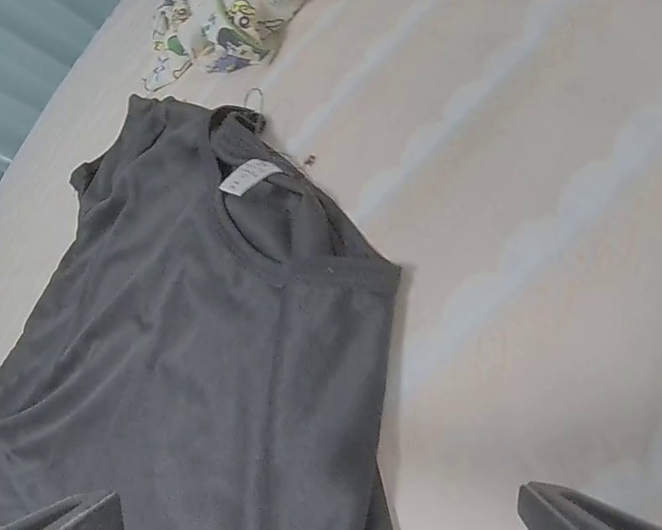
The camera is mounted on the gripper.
**Question:** Report the depth difference of pixel (103, 20) with respect to pixel (604, 526). Give it in centimetres.
**Answer:** ~125.0 cm

**Question:** For the log: distance between pixel (428, 310) and pixel (604, 526), in centimetres?
**Answer:** ~10.3 cm

**Question:** Estimate depth: pixel (212, 203). Give it in centimetres.
**Answer:** ~26.5 cm

**Question:** Need depth of pixel (143, 502) from the camera. Give it in centimetres.
**Answer:** ~21.1 cm

**Question:** Please estimate how far pixel (212, 203) lies from pixel (564, 478). Give it in centimetres.
**Answer:** ~23.2 cm

